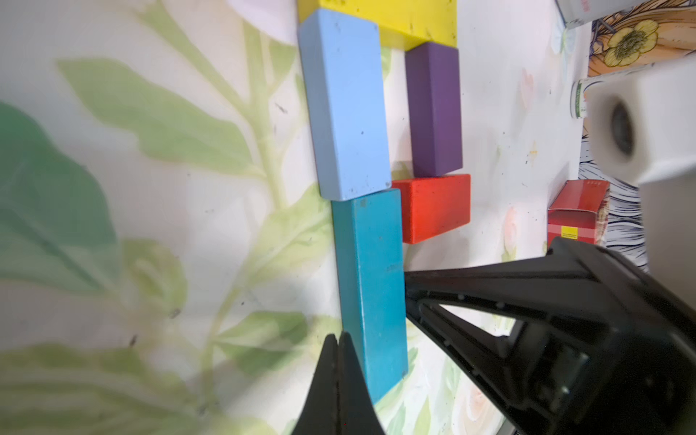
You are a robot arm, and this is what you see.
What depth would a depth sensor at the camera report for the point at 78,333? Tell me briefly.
It's about 6.1 cm away.
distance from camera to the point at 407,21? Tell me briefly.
About 10.5 cm from the camera.
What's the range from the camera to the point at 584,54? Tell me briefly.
37.5 cm.
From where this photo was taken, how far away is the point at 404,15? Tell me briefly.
I'd say 10.4 cm.
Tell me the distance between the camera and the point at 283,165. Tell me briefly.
9.1 cm or so.
